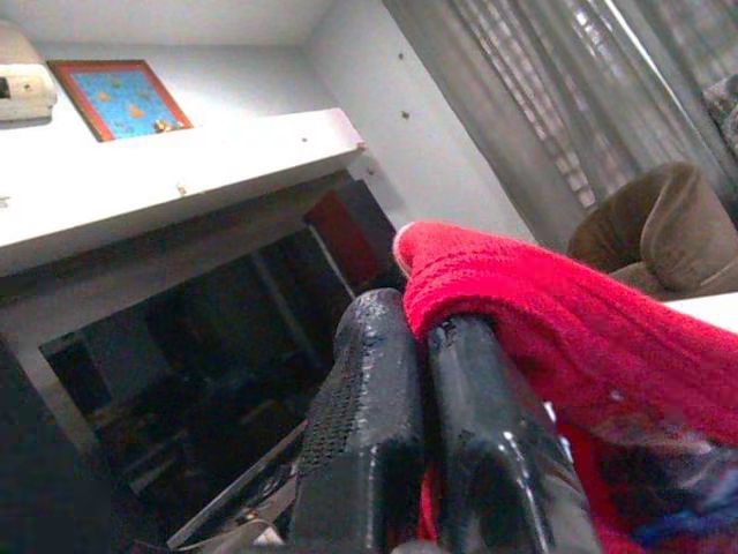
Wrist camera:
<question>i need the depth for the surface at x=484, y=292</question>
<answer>77 millimetres.</answer>
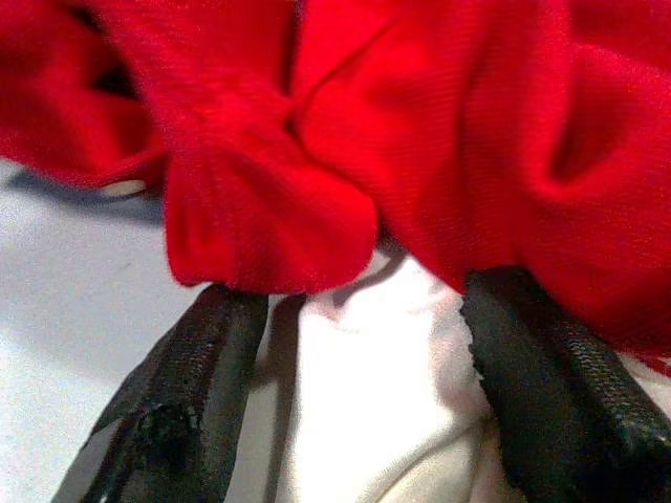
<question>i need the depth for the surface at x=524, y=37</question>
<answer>75 millimetres.</answer>
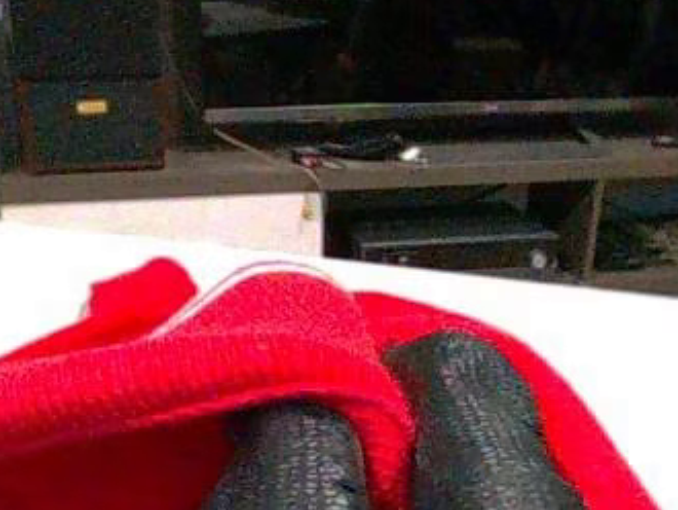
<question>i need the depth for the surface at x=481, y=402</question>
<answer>77 millimetres.</answer>
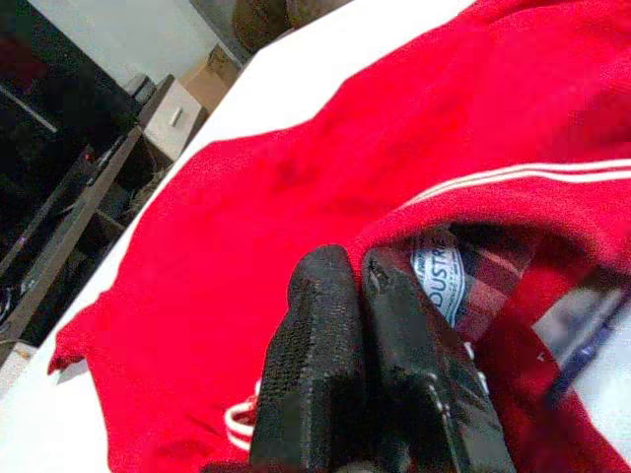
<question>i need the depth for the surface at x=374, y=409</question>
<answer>63 millimetres.</answer>
